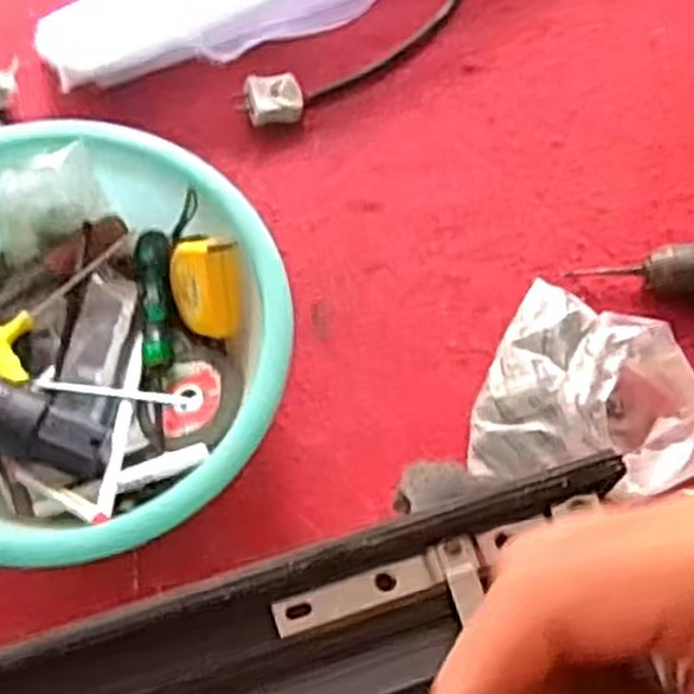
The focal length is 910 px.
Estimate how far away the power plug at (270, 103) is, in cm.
76.8
